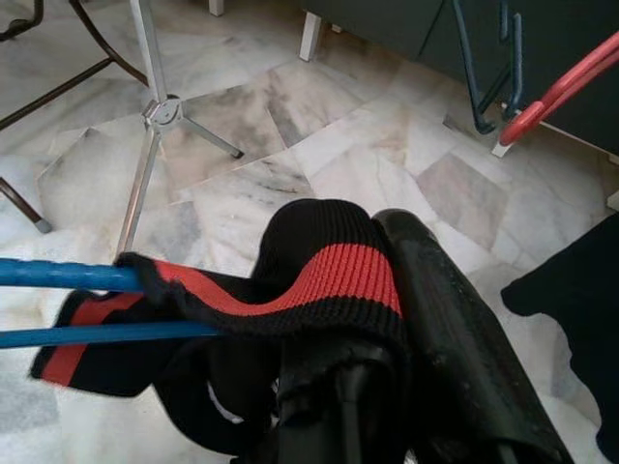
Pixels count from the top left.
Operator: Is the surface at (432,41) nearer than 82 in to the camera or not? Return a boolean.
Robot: True
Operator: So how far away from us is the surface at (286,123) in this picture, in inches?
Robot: 47.1 in, roughly.
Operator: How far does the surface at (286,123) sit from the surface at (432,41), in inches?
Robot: ~18.2 in
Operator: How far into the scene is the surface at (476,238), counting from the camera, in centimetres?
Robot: I'd say 107.6 cm.
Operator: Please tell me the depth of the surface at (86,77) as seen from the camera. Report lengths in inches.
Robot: Depth: 39.4 in.
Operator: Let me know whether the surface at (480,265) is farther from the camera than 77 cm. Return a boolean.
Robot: True
